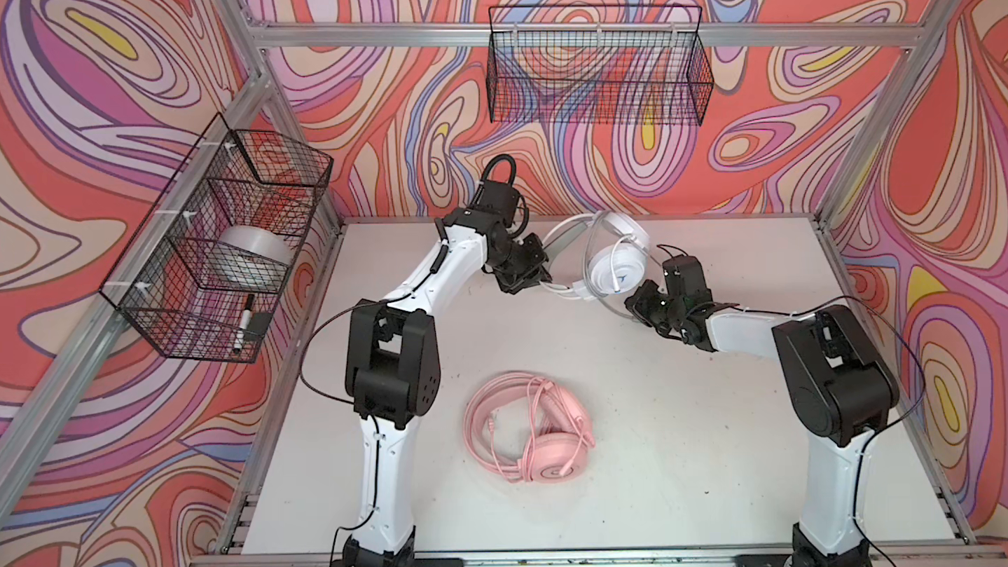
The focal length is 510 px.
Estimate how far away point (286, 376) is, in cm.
101.1
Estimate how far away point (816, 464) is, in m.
0.608
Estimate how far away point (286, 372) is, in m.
1.021
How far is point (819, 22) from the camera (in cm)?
94.5
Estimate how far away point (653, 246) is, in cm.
87.8
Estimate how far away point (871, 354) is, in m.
0.567
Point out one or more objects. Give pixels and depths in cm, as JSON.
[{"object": "pink headphones", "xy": [561, 445], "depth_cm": 79.4}, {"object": "grey tape roll", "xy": [267, 245], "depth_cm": 75.1}]
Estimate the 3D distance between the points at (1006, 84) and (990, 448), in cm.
56.2
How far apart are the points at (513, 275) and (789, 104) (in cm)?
69.4
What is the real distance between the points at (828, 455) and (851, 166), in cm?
82.2
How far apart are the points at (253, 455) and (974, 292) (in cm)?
125.5
